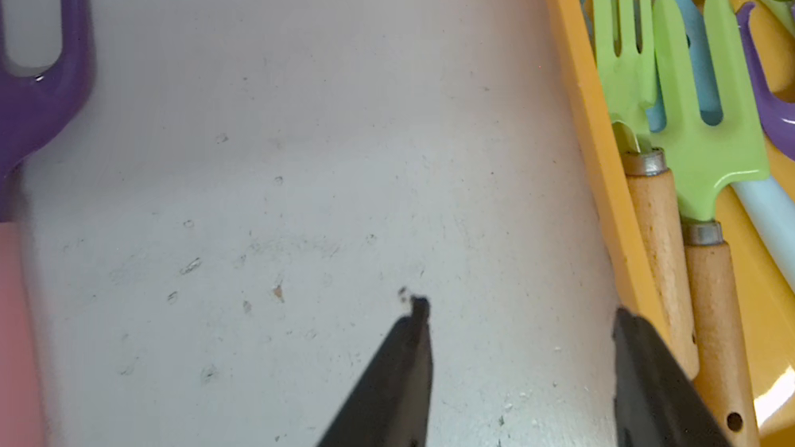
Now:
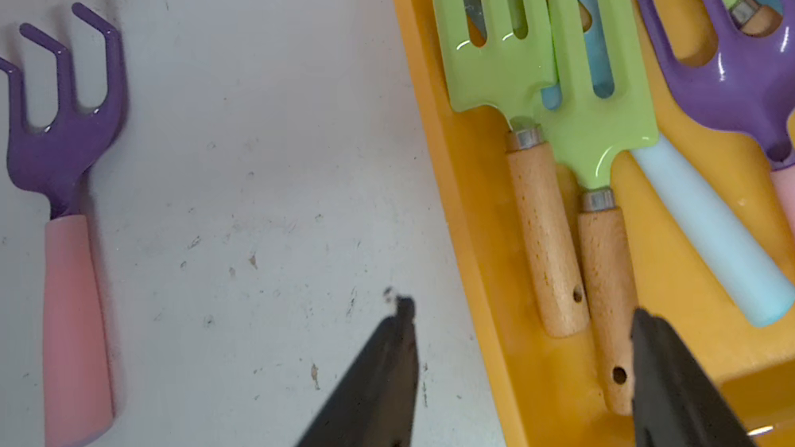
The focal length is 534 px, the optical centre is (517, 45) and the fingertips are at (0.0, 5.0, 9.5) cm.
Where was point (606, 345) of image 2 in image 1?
[722, 389]
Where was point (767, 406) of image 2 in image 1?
out of view
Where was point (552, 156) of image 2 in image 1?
[673, 183]
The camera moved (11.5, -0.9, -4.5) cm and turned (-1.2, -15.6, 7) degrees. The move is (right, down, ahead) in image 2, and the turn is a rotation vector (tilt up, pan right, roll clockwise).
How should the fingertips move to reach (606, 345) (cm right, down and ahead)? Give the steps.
Same point in image 1: (722, 389)
Lens distortion: small
Without the rotation = (722, 389) rotated by (1.2, 15.6, -7) degrees = (959, 390)
Disparity in x = 959 − 606 = 353 px
Pixels from centre = 959 − 517 = 442 px
Depth = (focal length × move right − pixels from centre × move ahead) ÷ disparity = (534 × 11.5 − 442 × (-4.5)) ÷ 353 = (6141 − (-1989)) ÷ 353 = 8130 ÷ 353 = 23.0 cm
Right of the camera ≈ 3.9 cm
Down from the camera ≈ 12.1 cm
Offset = (right, down, depth) − fingertips = (3.9, 12.1, 23.0) − (0.0, 5.0, 9.5) = (3.9, 7.1, 13.5) cm
If I closed now, would that point be between the fingertips? no
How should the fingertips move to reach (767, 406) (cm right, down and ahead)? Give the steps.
Same point in image 1: out of view, so can't triangulate
Depth by eye ≈ 23.3 cm
Right of the camera ≈ 11.0 cm
Down from the camera ≈ 14.8 cm
Offset = (right, down, depth) − fingertips = (11.0, 14.8, 23.3) − (0.0, 5.0, 9.5) = (11.0, 9.8, 13.8) cm
If I closed now, would that point be between the fingertips? no
